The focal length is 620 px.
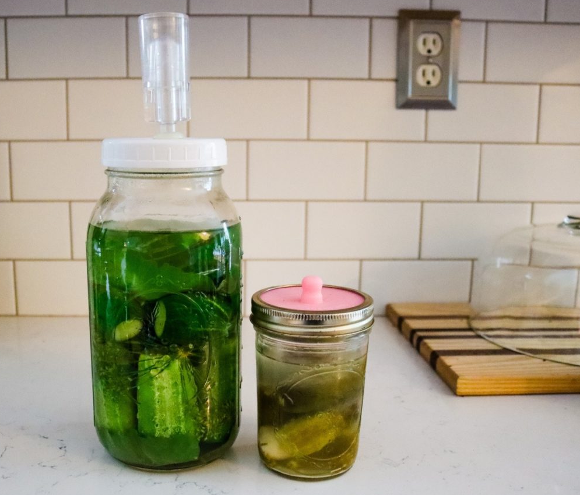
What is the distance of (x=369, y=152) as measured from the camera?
1044mm

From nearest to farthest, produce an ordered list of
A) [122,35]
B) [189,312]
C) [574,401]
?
[189,312] → [574,401] → [122,35]

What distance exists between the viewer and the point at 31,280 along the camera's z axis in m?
1.06

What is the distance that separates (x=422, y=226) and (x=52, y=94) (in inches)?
25.7

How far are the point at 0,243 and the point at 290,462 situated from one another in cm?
71

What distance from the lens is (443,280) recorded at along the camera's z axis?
43.7 inches

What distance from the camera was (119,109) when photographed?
3.32ft

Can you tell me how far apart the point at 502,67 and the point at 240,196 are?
0.48m

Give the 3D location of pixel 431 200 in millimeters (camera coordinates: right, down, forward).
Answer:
(243, -81, 1073)

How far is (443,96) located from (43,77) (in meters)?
0.65

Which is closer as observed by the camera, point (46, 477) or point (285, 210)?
point (46, 477)

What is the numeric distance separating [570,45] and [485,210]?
0.99ft

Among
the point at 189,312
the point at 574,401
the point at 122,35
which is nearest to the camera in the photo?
the point at 189,312

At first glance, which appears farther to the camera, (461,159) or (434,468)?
(461,159)

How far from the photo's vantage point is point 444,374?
0.82m

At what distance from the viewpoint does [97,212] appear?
23.0 inches

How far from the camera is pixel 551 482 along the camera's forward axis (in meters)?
0.58

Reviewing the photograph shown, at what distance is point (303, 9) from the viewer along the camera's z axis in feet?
3.25

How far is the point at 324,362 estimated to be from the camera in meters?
0.54

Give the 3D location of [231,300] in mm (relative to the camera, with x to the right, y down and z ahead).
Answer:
(-55, 49, 582)

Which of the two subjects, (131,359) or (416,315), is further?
(416,315)

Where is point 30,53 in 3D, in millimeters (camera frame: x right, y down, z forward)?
(-413, -310, 993)

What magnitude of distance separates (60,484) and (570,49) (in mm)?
983
